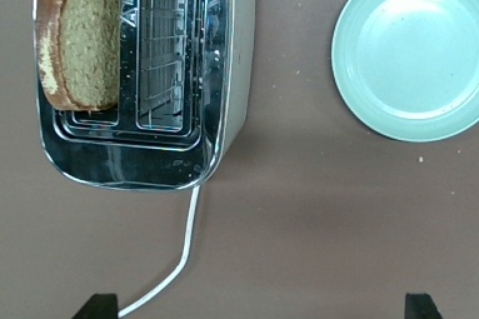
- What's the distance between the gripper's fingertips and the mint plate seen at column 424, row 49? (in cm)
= 43.3
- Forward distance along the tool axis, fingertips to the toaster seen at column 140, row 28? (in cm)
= 22.3
